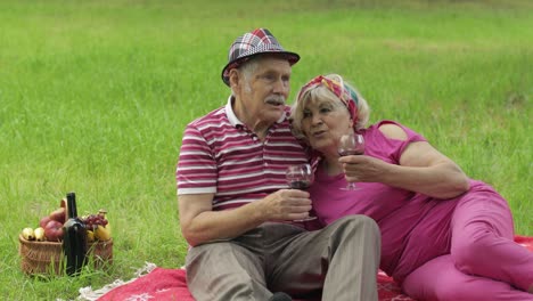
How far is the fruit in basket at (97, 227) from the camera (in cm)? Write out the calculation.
Opposite edges: (93, 214), (102, 241)
True size ≈ 17.4 cm
Size in the image = √((102 − 93)² + (241 − 214)²) = 28 px
Focal length ≈ 980 px
Depth = focal length × true size ÷ size in the image = 980 × 17.4 ÷ 28 = 609.0 cm
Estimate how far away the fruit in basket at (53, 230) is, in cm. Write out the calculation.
Opposite edges: (53, 220), (53, 241)
True size ≈ 12.7 cm
Size in the image = 241 − 220 = 21 px
Depth = focal length × true size ÷ size in the image = 980 × 12.7 ÷ 21 = 592.7 cm
